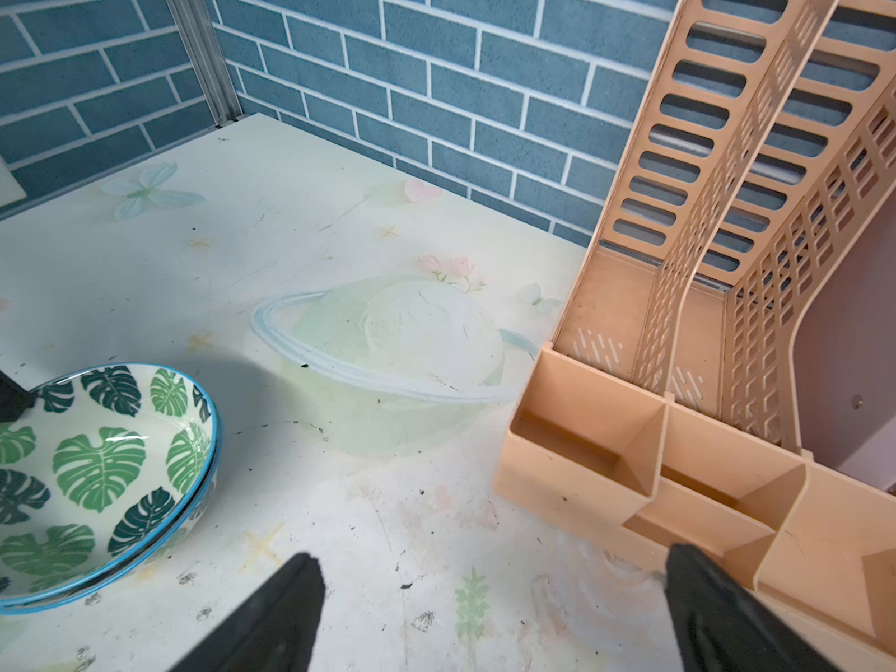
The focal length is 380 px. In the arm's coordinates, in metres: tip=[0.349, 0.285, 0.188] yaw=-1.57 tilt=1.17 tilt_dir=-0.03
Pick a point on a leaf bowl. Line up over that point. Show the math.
Leaf bowl: at (66, 486)
Where the gripper would land: (456, 639)
Error right in the picture ~ -0.240 m
Error up in the picture ~ 0.062 m
Picture right, in the arm's axes = (cos(yaw), sin(yaw)) = (cos(-1.57), sin(-1.57)) = (0.001, -1.000)
Picture up, in the arm's axes = (-sin(yaw), cos(yaw)) = (1.000, 0.001)
Move = error right * picture right + error up * picture up = -0.240 * (0.001, -1.000) + 0.062 * (1.000, 0.001) = (0.062, 0.240) m
New position = tip + move = (0.349, 0.285) + (0.062, 0.240) = (0.411, 0.525) m
Distance to move = sqrt(0.062**2 + 0.240**2) = 0.248 m
Lined up before the move (within 0.02 m)? 0.248 >= 0.02, so no
